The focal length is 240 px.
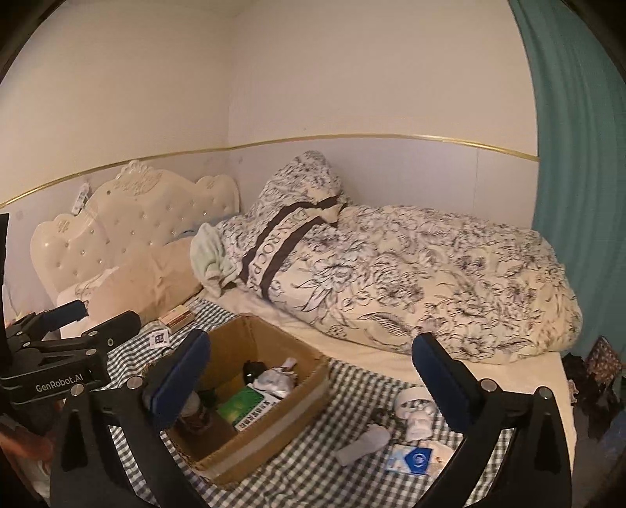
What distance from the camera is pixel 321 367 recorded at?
353 mm

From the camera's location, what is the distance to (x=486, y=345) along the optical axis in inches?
17.48

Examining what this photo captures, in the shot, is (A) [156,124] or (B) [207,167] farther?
(B) [207,167]

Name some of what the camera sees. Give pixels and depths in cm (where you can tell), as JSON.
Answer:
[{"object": "white tube", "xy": [364, 444], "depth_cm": 31.5}, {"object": "floor", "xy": [592, 465]}, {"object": "blue-white packet", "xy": [415, 457], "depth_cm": 27.3}, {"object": "box", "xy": [273, 421], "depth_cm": 27.9}]

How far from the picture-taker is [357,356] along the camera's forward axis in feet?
1.841

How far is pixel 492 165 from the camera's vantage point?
0.825 metres

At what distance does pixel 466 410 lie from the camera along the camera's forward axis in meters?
0.060

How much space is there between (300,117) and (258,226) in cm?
96.1

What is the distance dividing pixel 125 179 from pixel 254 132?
3.154 ft

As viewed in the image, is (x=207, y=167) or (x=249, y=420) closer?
(x=249, y=420)

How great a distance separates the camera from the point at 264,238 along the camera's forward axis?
27.99 inches

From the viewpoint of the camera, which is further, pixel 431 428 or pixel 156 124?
pixel 156 124

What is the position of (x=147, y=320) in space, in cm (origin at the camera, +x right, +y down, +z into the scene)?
(-51.7, 18.2, 61.3)

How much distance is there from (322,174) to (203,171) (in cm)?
107.8

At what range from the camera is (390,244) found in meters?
0.673

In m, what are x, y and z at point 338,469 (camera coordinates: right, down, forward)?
(0.043, 0.351, 0.295)

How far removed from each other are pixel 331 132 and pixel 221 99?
1.068m

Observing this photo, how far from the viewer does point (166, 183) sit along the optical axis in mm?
1297
